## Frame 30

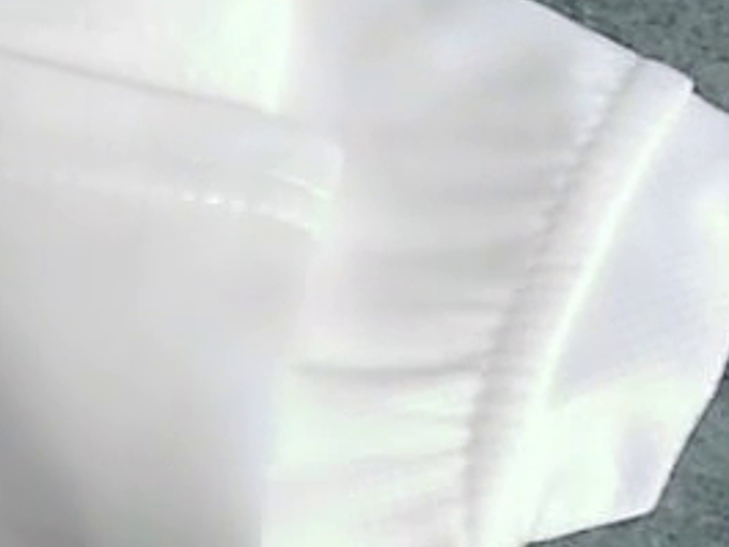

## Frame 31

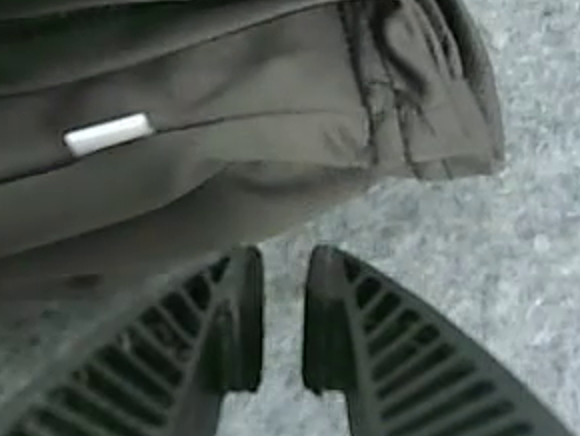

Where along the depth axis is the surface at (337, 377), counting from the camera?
about 12.0 cm
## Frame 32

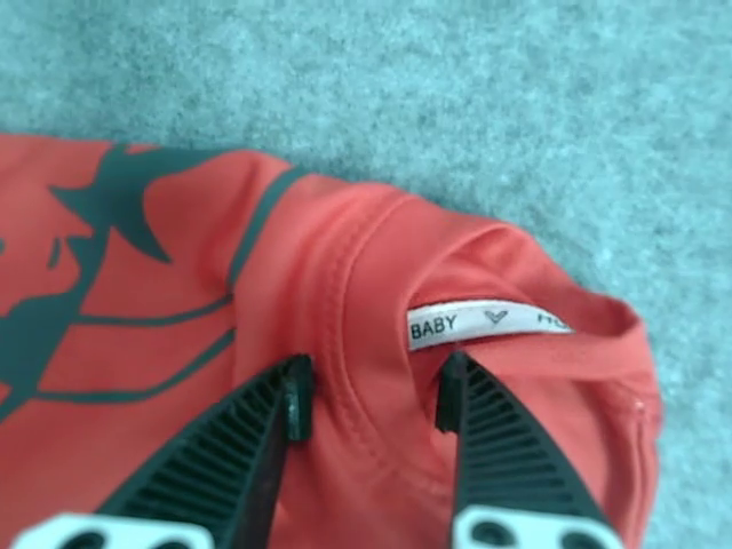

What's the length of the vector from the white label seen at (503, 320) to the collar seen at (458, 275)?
about 1.5 cm
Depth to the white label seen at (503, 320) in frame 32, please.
about 12.3 cm
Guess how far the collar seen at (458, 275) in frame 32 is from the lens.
about 12.5 cm
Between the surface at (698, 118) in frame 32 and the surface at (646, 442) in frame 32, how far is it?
about 8.7 cm
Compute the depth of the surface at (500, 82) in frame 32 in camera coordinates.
about 14.4 cm
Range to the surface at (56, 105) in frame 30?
about 14.9 cm
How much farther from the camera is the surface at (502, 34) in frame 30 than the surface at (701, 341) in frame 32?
3.2 cm
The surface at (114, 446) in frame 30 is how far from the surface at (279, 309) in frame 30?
about 2.5 cm
